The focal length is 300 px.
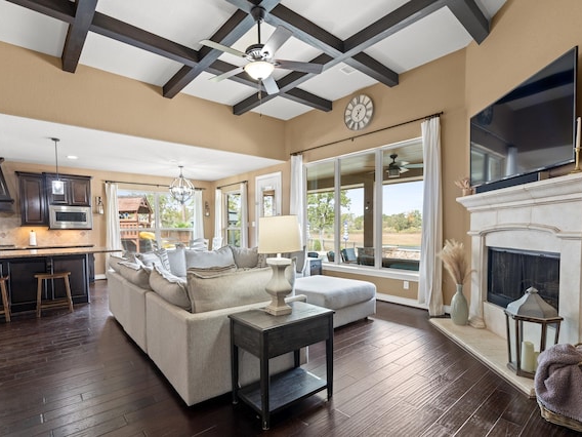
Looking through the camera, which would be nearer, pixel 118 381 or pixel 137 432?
pixel 137 432

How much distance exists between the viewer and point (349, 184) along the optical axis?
18.2 ft

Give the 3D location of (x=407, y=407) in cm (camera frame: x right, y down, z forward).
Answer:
(79, 128, 208)

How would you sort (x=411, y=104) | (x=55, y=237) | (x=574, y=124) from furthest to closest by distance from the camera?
(x=55, y=237)
(x=411, y=104)
(x=574, y=124)

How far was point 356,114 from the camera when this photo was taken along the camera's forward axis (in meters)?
5.22

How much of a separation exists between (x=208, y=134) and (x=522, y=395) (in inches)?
203

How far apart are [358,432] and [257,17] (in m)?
3.38

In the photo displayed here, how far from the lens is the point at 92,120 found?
4055 mm

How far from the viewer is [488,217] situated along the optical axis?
3.39 metres

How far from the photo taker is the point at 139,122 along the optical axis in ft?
14.7

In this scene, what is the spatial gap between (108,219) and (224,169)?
10.1ft

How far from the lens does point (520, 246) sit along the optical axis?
9.69 feet

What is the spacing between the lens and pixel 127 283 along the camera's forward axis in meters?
3.27

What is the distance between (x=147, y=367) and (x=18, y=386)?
93 centimetres

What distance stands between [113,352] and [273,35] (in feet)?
11.1

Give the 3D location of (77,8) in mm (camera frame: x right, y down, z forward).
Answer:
(-1943, -1904, 2698)

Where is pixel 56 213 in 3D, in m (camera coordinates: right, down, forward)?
(-5.12, -0.10, 6.48)

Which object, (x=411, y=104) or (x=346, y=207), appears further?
(x=346, y=207)

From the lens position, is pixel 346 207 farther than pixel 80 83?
Yes

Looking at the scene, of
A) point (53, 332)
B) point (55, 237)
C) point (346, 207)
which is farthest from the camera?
point (55, 237)

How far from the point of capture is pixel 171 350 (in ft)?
7.24

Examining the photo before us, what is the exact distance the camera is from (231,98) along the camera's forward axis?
527 centimetres

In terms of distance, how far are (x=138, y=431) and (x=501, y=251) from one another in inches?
143
